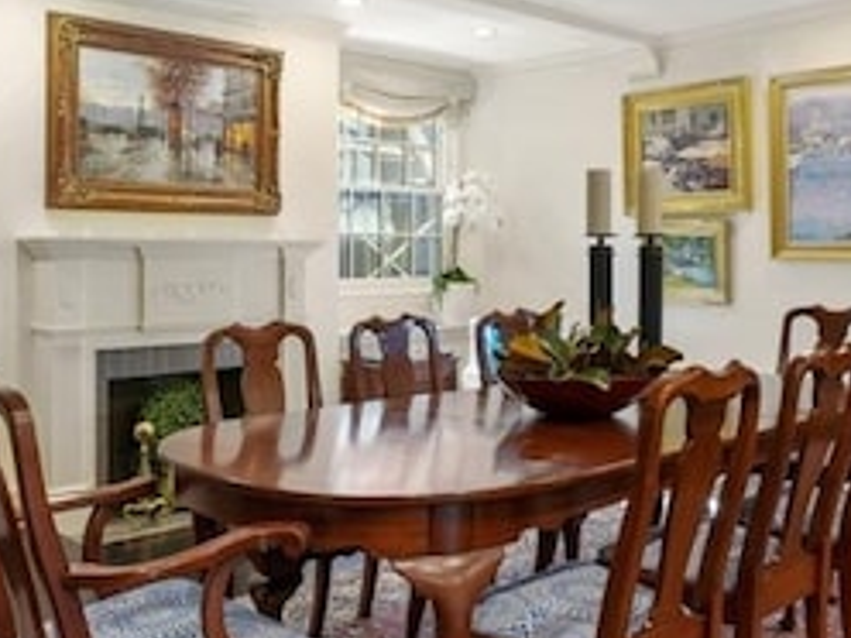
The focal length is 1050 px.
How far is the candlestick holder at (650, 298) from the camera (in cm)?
312.1
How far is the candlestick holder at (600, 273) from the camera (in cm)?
309.6
